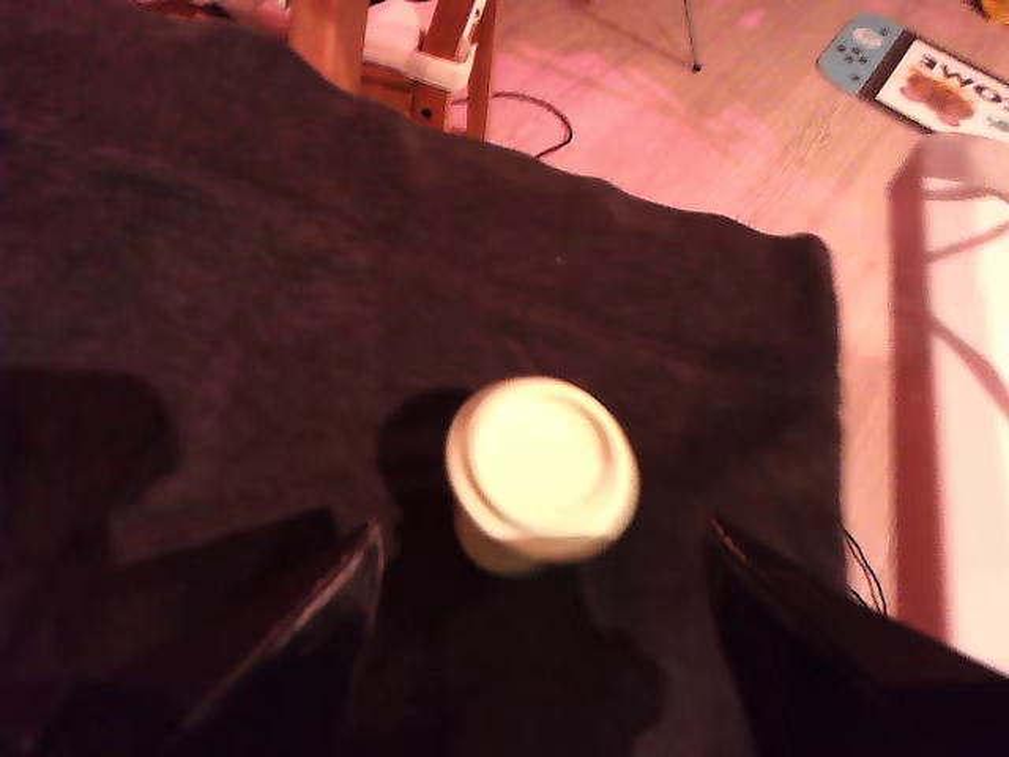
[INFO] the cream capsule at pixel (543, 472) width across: 3.6 cm
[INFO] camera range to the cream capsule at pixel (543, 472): 13.2 cm
